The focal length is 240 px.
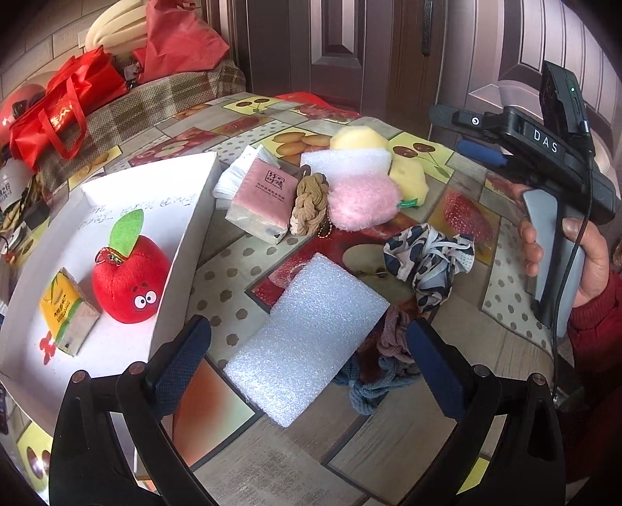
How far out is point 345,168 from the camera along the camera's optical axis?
0.697 ft

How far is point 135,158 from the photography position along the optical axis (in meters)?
0.36

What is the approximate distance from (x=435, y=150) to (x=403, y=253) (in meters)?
0.28

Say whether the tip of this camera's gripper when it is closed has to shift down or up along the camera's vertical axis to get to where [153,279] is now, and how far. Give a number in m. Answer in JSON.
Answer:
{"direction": "up", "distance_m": 0.019}

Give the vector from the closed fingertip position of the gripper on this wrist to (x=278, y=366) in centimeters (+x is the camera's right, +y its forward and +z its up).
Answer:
(-1.5, -1.5, -2.3)

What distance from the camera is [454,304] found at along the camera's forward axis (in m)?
0.16

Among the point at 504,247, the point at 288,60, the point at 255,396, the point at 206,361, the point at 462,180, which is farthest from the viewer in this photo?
the point at 288,60

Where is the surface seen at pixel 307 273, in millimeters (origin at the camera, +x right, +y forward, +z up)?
(0, 138, -10)

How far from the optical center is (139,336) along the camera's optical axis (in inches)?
5.57

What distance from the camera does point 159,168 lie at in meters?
0.26

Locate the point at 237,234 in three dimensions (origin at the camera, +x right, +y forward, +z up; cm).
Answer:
(-6.5, 21.5, 2.0)

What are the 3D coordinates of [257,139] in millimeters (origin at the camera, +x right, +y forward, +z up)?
(-83, 356, 191)

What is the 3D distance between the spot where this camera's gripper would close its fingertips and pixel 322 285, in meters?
0.02

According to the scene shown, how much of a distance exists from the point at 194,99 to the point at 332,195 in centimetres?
67.9

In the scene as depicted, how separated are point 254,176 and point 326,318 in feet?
0.45

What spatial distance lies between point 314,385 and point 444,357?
6.6 cm

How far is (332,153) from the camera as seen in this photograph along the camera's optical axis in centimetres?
21.1

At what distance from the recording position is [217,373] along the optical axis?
0.13m

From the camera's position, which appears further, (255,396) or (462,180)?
(462,180)

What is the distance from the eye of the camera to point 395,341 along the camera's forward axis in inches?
4.97

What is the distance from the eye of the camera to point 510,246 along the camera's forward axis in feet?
0.66

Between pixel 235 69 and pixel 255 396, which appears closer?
pixel 255 396

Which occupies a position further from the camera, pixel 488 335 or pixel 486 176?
pixel 486 176

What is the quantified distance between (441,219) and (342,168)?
0.12m

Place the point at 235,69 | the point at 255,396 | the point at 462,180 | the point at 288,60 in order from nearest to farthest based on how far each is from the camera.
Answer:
1. the point at 255,396
2. the point at 462,180
3. the point at 235,69
4. the point at 288,60

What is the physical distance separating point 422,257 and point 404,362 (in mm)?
77

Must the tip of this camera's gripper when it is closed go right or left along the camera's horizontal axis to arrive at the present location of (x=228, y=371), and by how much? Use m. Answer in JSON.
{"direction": "left", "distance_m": 0.044}
